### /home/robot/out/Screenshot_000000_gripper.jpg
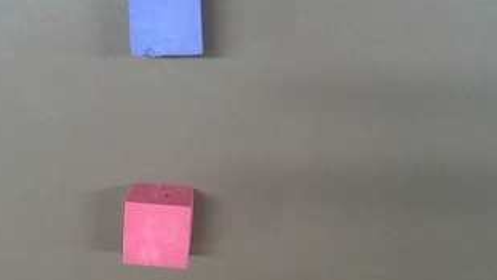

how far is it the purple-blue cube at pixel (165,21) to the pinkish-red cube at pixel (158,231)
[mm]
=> approximately 186 mm
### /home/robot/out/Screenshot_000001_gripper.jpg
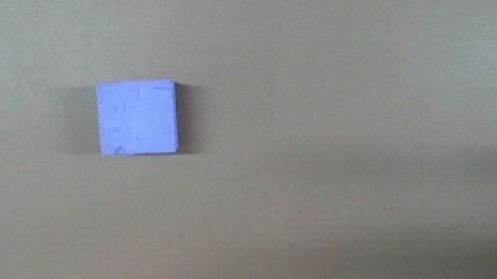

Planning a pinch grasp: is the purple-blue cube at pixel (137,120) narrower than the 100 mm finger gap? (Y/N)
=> Y
